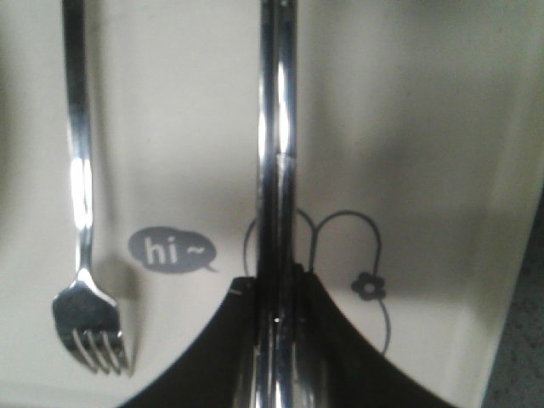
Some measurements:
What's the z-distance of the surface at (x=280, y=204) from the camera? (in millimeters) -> roughly 118 mm
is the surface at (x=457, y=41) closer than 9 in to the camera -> yes
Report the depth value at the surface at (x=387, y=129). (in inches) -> roughly 5.2 in
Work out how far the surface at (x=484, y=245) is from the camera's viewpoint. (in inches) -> roughly 5.6 in
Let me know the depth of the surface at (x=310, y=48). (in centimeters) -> roughly 12.8 cm
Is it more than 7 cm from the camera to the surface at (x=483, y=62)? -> yes
